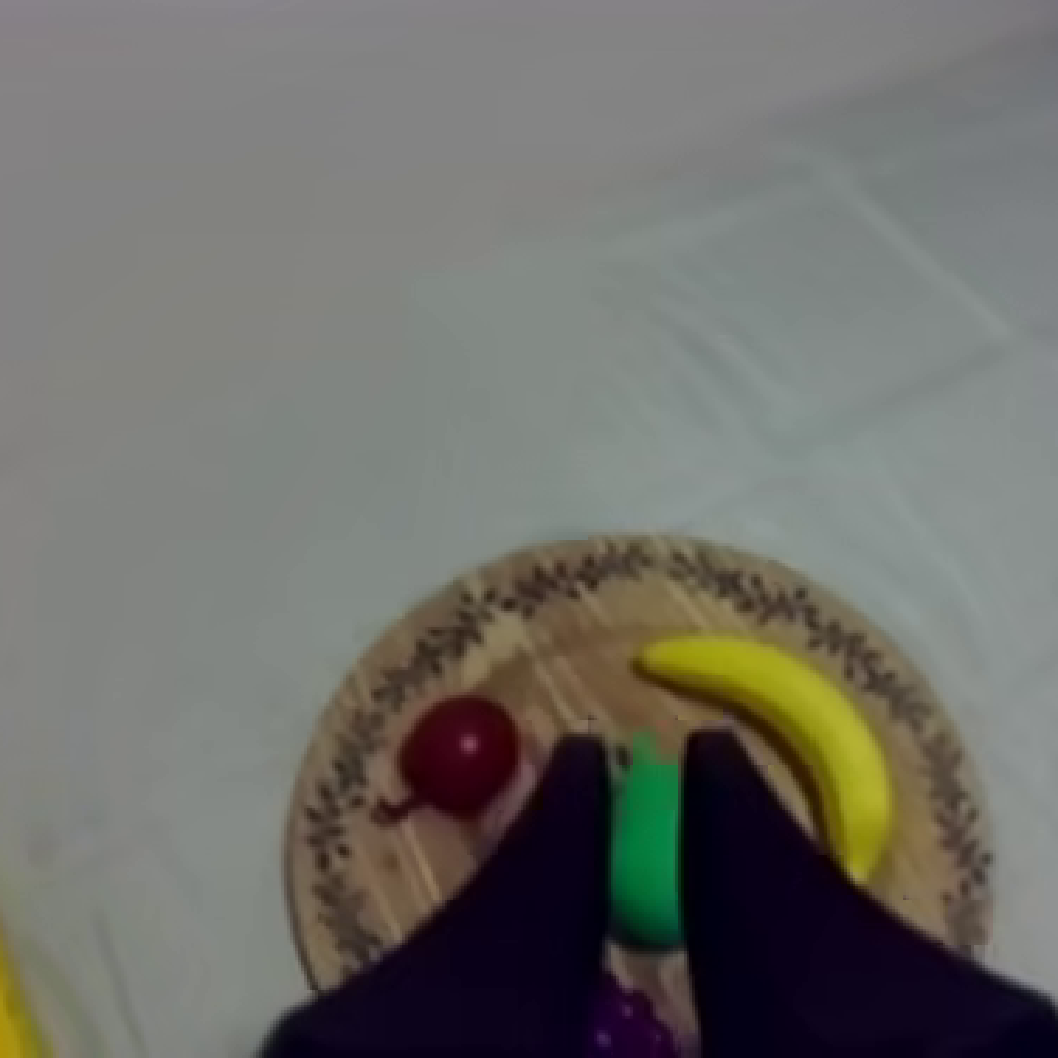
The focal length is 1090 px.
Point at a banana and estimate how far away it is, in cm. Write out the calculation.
Location: (735, 671)
Opposite edges: (695, 637), (891, 827)
Apparent size = √((891 - 695)² + (827 - 637)²) = 273 px
Physical size ≈ 12.9 cm
Distance = focal length · physical size / apparent size = 1090 · 12.9 / 273 = 51.5 cm
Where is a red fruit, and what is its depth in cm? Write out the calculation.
Location: (460, 755)
Opposite edges: (442, 808), (477, 698)
Apparent size = √((477 - 442)² + (808 - 698)²) = 115 px
Physical size ≈ 5.1 cm
Distance = focal length · physical size / apparent size = 1090 · 5.1 / 115 = 48.3 cm
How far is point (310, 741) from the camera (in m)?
0.497
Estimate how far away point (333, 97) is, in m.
0.526
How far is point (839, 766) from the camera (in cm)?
48.6
